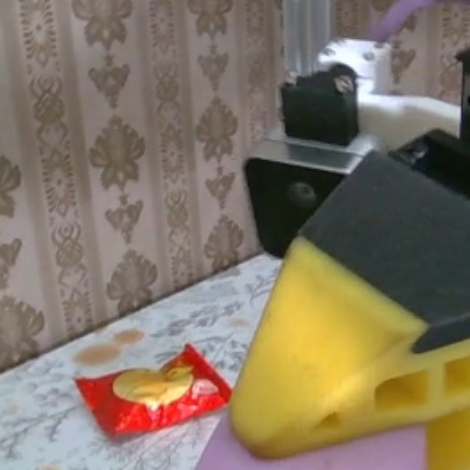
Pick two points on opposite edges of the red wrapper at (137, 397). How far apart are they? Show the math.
Real span ≈ 9.8 cm
Edges: (92, 412), (217, 373)
Span in pixels = √((217 - 92)² + (412 - 373)²) = 131 px
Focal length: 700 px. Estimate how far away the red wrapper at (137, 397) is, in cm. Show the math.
Depth = focal length × real span / span in pixels = 700 × 9.8 / 131 = 52.4 cm
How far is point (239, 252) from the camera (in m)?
0.85
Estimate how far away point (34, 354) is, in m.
0.64
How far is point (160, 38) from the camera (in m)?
0.70
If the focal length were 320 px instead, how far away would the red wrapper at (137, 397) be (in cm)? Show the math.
Depth = focal length × real span / span in pixels = 320 × 9.8 / 131 = 23.9 cm
